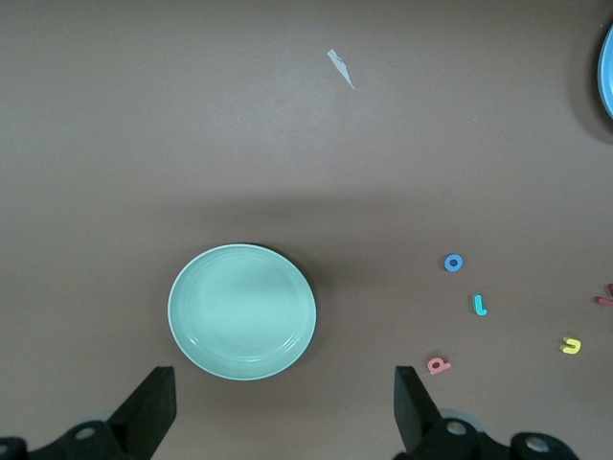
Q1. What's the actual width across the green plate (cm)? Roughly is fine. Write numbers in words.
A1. Twenty centimetres.

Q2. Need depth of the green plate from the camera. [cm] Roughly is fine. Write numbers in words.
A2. Fifty-one centimetres.

